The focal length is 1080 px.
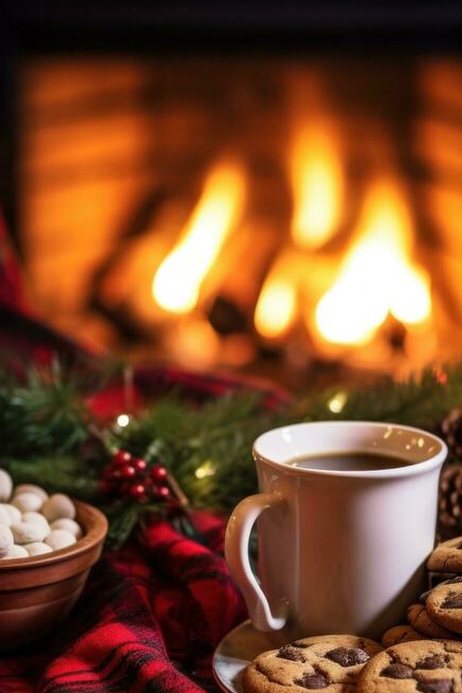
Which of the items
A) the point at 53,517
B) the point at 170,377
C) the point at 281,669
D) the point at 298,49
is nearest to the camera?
the point at 281,669

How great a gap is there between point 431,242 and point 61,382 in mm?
1197

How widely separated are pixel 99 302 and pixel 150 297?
102mm

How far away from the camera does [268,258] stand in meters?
1.93

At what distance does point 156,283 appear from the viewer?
6.31ft

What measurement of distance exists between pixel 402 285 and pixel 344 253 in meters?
0.12

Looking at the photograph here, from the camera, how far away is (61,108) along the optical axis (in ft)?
6.39

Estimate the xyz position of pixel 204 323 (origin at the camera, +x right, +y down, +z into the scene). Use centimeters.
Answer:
(-5, -4, 193)

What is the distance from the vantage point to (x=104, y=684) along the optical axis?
63 cm

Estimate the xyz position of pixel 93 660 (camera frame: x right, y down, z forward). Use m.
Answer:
(-0.08, 0.19, 0.65)

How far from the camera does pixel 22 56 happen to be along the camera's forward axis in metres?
1.79

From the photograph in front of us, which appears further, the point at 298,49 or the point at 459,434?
the point at 298,49

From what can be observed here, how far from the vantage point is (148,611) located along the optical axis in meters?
0.70

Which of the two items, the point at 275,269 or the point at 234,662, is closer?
the point at 234,662

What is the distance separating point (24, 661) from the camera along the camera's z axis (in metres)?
0.68

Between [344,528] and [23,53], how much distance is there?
1.36m

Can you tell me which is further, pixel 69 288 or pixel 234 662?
pixel 69 288

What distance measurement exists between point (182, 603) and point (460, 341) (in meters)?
1.31

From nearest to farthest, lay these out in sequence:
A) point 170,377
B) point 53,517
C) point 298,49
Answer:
point 53,517
point 170,377
point 298,49

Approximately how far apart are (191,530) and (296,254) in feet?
3.88

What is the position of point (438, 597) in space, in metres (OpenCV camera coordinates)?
(0.11, 0.14, 0.59)

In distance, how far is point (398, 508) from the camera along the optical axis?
0.62 m

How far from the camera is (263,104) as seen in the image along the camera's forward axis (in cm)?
197
